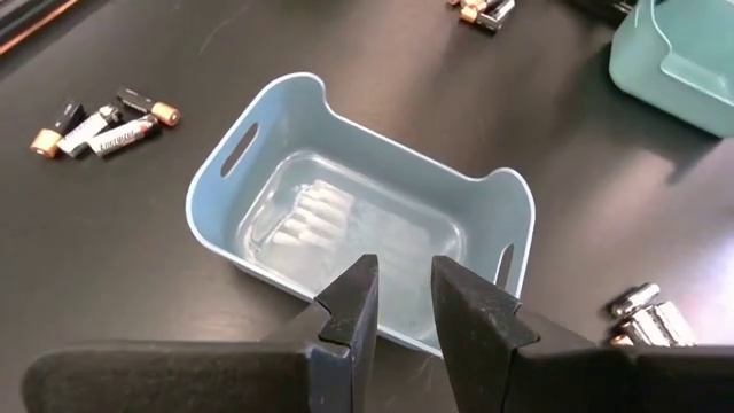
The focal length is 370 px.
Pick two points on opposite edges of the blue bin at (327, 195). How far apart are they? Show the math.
Real size: about 20.7 cm
Edges: (218, 144), (519, 288)
Size in pixels = sqrt((519 - 218)^2 + (288 - 144)^2) = 334 px
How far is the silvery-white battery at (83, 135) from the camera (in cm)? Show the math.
Real size: about 4.8 cm
Edges: (65, 151), (116, 108)
Size in pixels = sqrt((116 - 65)^2 + (151 - 108)^2) = 67 px
Depth = focal length * real size / size in pixels = 370 * 4.8 / 67 = 26.5 cm
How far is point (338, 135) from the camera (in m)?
0.302
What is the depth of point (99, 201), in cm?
27.5
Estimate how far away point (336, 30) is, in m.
0.405
